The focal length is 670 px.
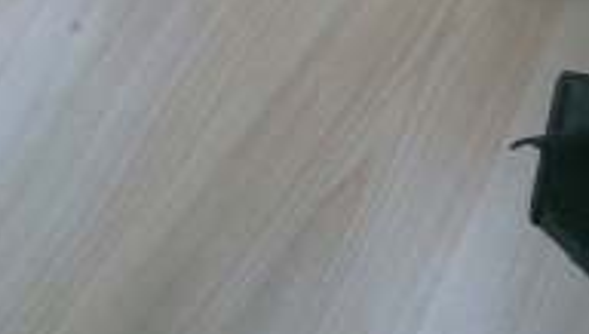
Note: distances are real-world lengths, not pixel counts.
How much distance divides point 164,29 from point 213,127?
4.3cm

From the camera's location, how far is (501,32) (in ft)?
0.905

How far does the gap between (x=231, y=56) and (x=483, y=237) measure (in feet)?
0.348

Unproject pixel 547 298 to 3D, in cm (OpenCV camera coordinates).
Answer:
(8.0, 4.2, 23.6)

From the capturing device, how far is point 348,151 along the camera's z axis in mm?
238

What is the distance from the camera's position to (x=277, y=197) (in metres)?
0.225

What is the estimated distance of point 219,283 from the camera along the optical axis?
0.210 meters

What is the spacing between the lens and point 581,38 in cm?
28.5

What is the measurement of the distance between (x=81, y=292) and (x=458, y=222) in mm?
127

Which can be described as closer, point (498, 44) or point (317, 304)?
point (317, 304)

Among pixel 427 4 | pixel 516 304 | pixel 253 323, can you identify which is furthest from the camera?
pixel 427 4

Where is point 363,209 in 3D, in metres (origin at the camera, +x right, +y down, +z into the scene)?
(0.022, 0.014, 0.231)

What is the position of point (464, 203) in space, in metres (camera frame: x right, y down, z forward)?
(0.057, 0.012, 0.242)

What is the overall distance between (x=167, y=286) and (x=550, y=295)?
12.5cm

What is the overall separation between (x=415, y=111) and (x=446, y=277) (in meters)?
0.060

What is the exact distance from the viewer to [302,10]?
25.7cm

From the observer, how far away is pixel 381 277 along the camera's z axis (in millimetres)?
224

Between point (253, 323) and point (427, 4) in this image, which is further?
point (427, 4)

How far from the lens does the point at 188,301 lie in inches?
8.08

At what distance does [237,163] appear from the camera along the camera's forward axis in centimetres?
22.6

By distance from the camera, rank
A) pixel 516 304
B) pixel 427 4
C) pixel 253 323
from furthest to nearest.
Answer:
pixel 427 4 → pixel 516 304 → pixel 253 323

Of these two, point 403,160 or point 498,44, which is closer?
point 403,160

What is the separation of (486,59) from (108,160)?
14.9 centimetres
